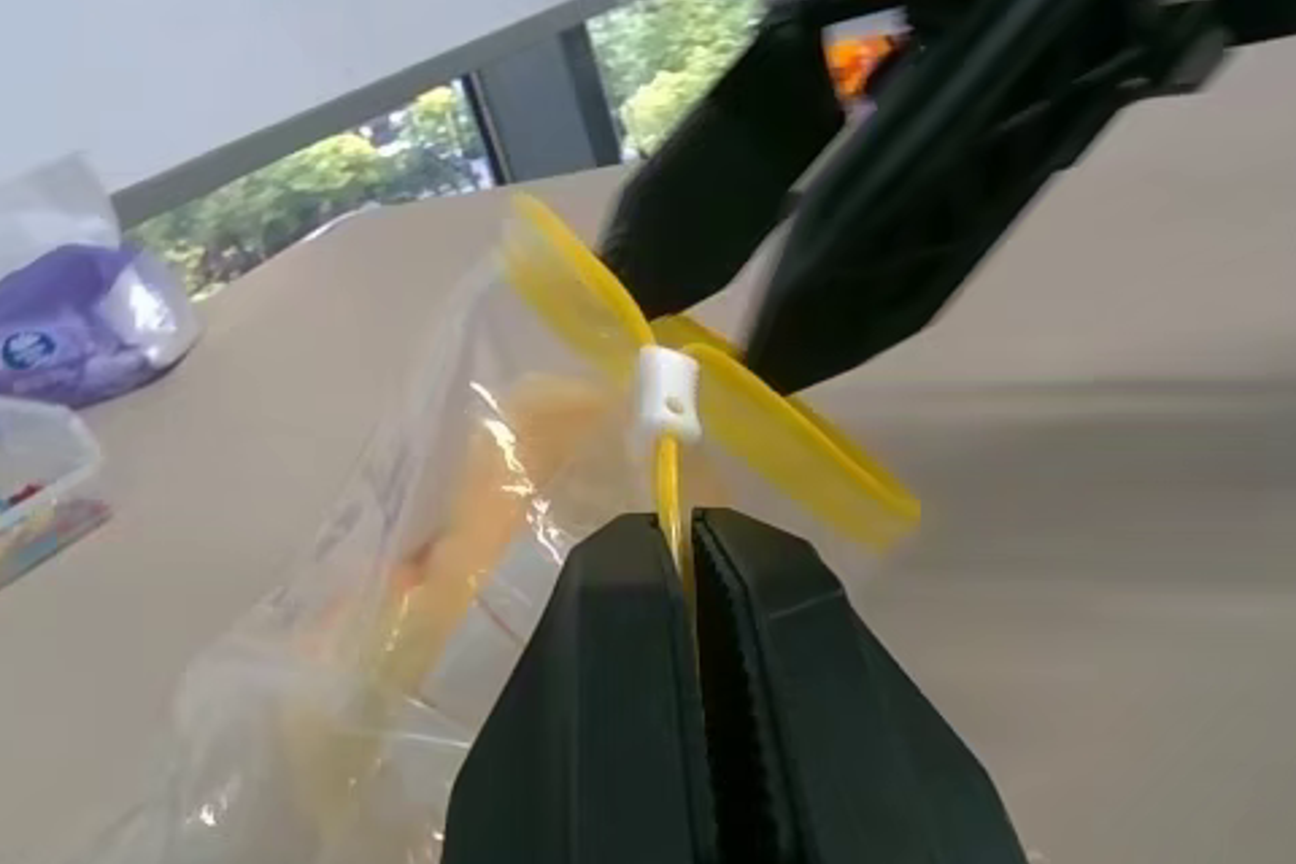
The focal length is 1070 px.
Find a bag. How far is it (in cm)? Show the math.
Position in the image: (68, 319)
Edges: (0, 190), (87, 403)
Size in the image = √((87 − 0)² + (403 − 190)²) = 230 px
Real size ≈ 12.4 cm
Distance from the camera = focal length × real size / size in the image = 1070 × 12.4 / 230 = 57.7 cm
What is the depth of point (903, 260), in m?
0.15
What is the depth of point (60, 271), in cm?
54.2
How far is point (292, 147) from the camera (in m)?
0.92
